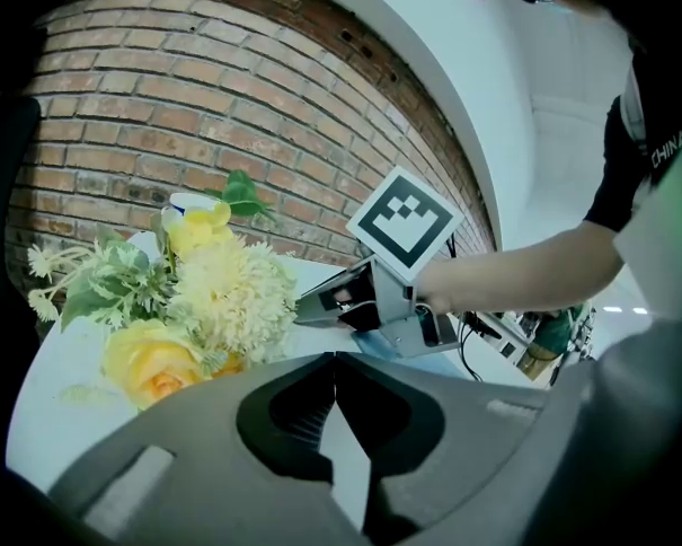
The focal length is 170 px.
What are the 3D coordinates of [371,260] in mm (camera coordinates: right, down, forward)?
(22, -9, 123)

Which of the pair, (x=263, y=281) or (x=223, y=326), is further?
(x=263, y=281)

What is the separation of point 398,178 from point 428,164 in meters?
0.70

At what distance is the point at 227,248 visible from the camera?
3.27 inches

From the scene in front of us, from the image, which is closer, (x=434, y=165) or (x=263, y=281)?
(x=263, y=281)

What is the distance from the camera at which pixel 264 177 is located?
35.8 centimetres

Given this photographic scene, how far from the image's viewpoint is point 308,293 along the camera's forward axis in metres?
0.17

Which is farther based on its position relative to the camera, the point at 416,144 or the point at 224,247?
the point at 416,144

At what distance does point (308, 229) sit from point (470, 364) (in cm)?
52.3

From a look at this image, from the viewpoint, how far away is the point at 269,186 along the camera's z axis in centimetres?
37.6

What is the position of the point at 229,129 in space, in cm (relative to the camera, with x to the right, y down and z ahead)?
(-24.3, -31.6, 26.1)

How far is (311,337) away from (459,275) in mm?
170

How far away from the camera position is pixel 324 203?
18.62 inches

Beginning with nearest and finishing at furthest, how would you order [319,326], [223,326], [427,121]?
[223,326] < [319,326] < [427,121]

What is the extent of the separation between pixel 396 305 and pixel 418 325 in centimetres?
4.1

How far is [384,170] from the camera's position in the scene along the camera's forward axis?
0.52 metres

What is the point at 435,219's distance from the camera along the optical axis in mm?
109

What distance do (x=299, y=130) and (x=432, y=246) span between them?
1.428 ft

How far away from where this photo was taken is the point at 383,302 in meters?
0.13

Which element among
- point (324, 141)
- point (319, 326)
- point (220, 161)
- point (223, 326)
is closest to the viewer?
point (223, 326)

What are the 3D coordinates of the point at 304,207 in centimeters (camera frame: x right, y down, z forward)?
(-10.0, -18.4, 44.9)

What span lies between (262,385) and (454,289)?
17.0 centimetres

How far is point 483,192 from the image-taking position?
882 millimetres
